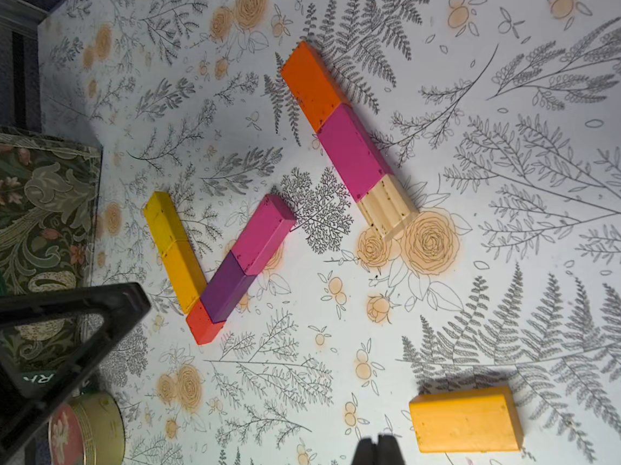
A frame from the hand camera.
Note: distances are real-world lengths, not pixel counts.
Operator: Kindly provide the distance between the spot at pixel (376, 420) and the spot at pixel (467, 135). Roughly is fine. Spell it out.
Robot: nineteen centimetres
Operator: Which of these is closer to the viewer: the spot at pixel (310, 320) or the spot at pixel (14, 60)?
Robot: the spot at pixel (310, 320)
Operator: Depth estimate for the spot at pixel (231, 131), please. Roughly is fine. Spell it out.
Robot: thirty-five centimetres
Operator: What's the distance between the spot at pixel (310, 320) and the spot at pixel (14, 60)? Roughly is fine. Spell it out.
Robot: sixty-seven centimetres
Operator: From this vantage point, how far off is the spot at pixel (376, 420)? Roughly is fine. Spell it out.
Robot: twenty-five centimetres
